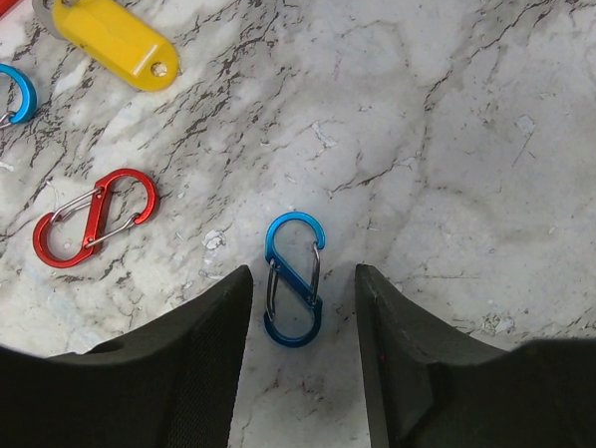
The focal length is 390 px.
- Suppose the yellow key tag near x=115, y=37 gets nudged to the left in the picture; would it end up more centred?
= no
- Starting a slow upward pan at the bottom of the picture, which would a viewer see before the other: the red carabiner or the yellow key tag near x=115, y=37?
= the red carabiner
